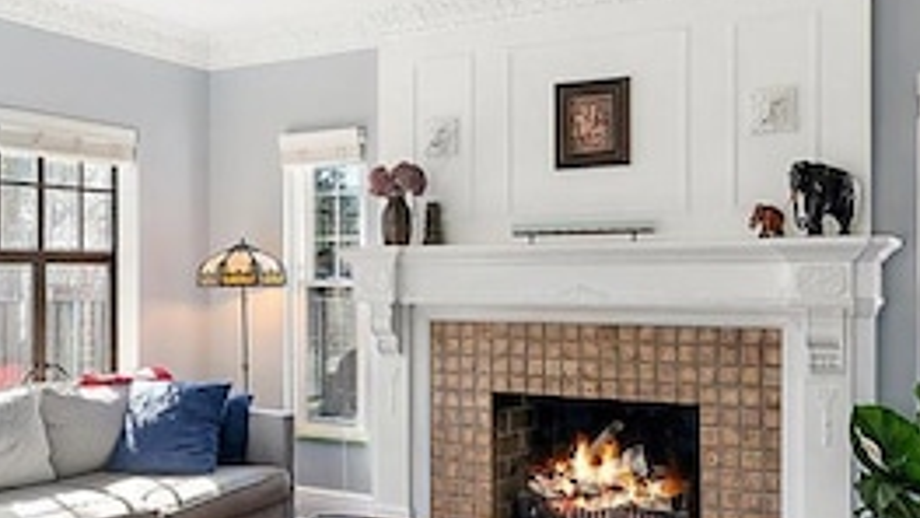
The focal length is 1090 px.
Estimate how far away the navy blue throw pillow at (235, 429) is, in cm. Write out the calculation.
Endpoints: (237, 392), (232, 465)
Actual size: about 31.7 cm
Size in pixels = sqrt((237 - 232)^2 + (465 - 392)^2) = 73 px
Distance = focal length * actual size / size in pixels = 1090 * 31.7 / 73 = 473.3 cm
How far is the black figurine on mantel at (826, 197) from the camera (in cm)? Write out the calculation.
Endpoints: (819, 161), (819, 236)
Actual size: about 28.9 cm
Size in pixels = 236 - 161 = 75 px
Distance = focal length * actual size / size in pixels = 1090 * 28.9 / 75 = 420.0 cm
